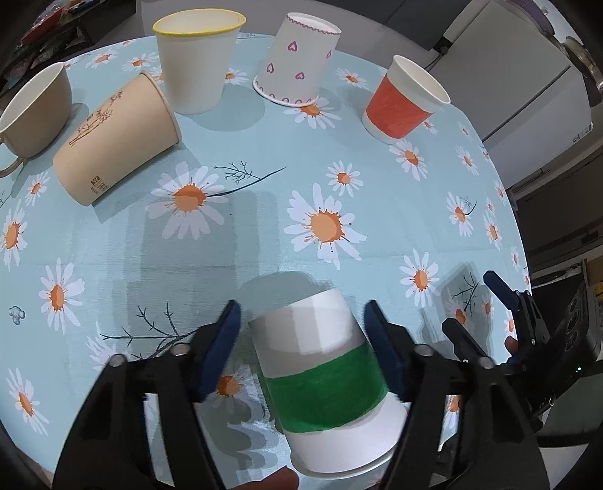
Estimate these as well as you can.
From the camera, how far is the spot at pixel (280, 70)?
17 cm
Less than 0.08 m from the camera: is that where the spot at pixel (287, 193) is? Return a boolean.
False
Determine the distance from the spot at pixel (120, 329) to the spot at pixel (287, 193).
16 cm
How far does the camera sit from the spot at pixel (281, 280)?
15 cm
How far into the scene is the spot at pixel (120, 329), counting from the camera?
11 cm
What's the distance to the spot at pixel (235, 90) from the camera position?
20 cm
